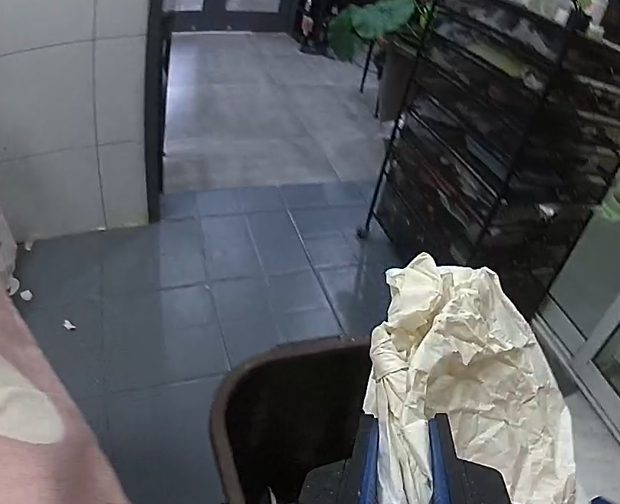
depth of point [214, 201]
(Unit: m) No need to be exact.
Answer:
1.6
Is point [339, 32] nearer the camera than point [171, 245], or is it the reverse?
Answer:
point [171, 245]
Tell me if point [279, 457] is beyond 1.3 m from the camera.
Answer:
Nope
